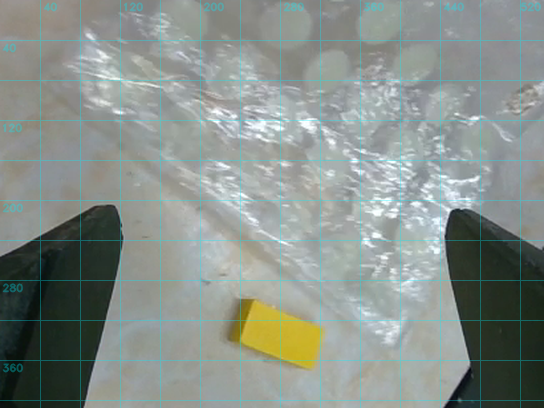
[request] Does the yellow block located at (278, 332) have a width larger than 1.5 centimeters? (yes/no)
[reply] yes
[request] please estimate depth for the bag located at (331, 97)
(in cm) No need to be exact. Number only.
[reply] 39
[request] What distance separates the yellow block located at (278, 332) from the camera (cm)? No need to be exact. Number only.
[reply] 32
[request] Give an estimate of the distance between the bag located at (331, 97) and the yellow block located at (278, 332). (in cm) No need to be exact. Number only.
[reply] 16
